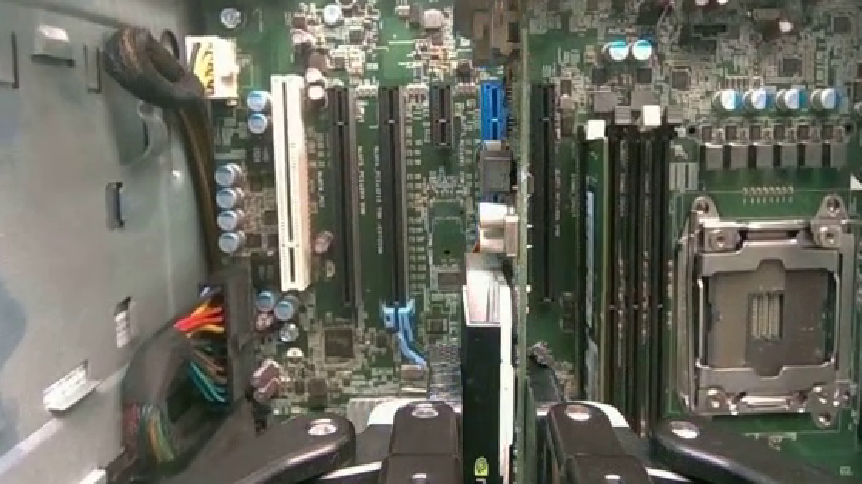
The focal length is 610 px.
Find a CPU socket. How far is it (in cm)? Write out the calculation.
Position in the image: (765, 287)
Edge pixels: (763, 412), (767, 223)
Apparent size = sqrt((767 - 763)**2 + (412 - 223)**2) = 189 px
Actual size ~ 8.2 cm
Depth = focal length * actual size / apparent size = 610 * 8.2 / 189 = 26.5 cm
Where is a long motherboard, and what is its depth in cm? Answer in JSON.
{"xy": [728, 117], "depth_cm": 25.0}
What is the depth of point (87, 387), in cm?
17.4
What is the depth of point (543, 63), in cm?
24.8
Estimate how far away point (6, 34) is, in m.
0.148
